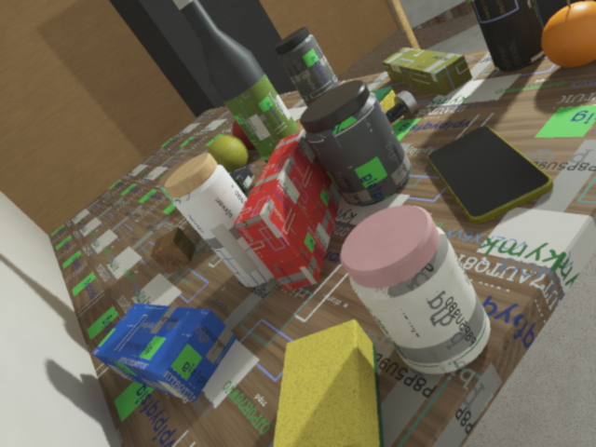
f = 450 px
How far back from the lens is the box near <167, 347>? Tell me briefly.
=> I'd estimate 17 inches.
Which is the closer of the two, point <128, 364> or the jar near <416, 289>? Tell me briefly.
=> That's the jar near <416, 289>.
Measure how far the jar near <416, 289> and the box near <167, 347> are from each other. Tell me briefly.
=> They're about 11 inches apart.
